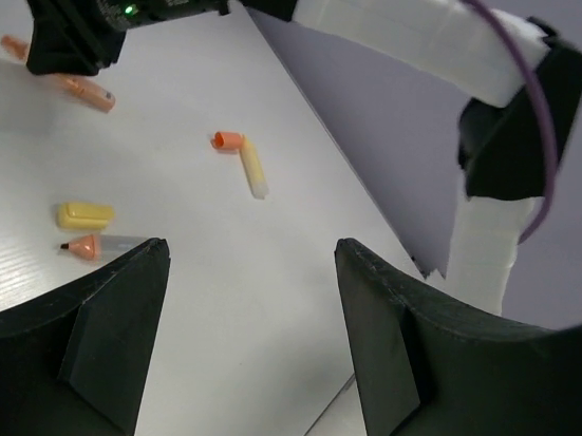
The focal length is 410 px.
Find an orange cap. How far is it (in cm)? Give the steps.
Pixel: (225, 140)
Endpoints: (212, 140), (242, 140)
Size in pixels = 242 - 212 = 30 px
Physical size ≈ 4.3 cm
Depth = focal length · physical size / size in pixels = 410 · 4.3 / 30 = 58.8 cm
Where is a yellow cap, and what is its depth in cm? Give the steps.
Pixel: (75, 215)
Endpoints: (84, 229), (86, 203)
Size in pixels = √((86 - 84)² + (229 - 203)²) = 26 px
Physical size ≈ 2.3 cm
Depth = focal length · physical size / size in pixels = 410 · 2.3 / 26 = 36.3 cm
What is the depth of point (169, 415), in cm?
33.3
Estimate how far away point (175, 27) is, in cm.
65.3
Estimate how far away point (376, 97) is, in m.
0.822
